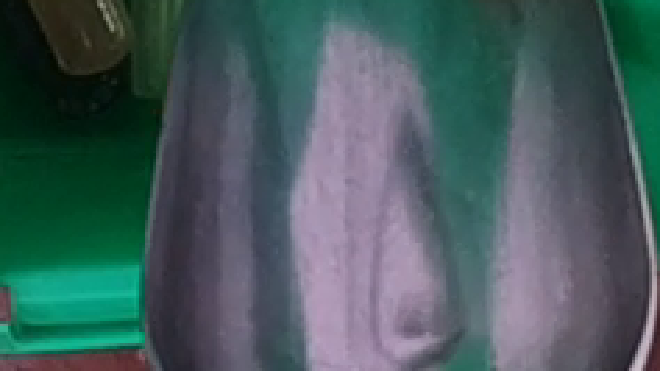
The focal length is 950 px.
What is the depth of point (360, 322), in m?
0.092
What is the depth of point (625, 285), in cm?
9.7
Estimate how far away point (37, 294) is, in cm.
12.2
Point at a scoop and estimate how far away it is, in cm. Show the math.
Pixel: (402, 271)
Edges: (143, 298), (655, 298)
Apparent size = 655 - 143 = 512 px
Real size ~ 5.5 cm
Depth = focal length * real size / apparent size = 950 * 5.5 / 512 = 10.2 cm
